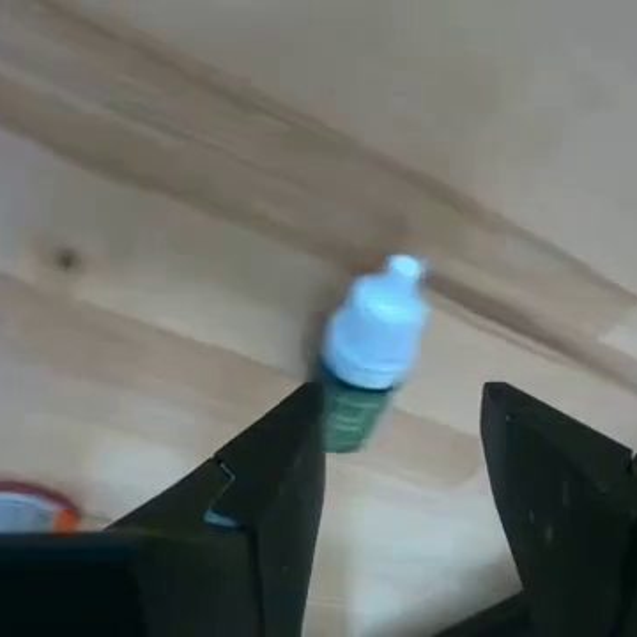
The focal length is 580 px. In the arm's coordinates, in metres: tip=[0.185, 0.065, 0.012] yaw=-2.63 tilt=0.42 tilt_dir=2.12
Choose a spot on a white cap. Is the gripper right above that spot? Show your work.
White cap: at (374, 328)
Going straight down, the gripper lands at: (411, 351)
Offset right in the image ≈ -0.008 m
Offset up in the image ≈ 0.007 m
Image right, in the arm's axes = (cos(yaw), sin(yaw)) = (cos(-2.63), sin(-2.63)) = (-0.872, -0.490)
Image up, in the arm's axes = (-sin(yaw), cos(yaw)) = (0.490, -0.872)
Move = offset right × image right + offset up × image up = -0.008 × (-0.872, -0.490) + 0.007 × (0.490, -0.872) = (0.010, -0.002) m
Goal = tip + move = (0.185, 0.065) + (0.010, -0.002) = (0.195, 0.063) m
Length of the move = √(0.010² + (-0.002)²) = 0.010 m
Lined up (within 0.02 m)? 0.010 < 0.02, so yes
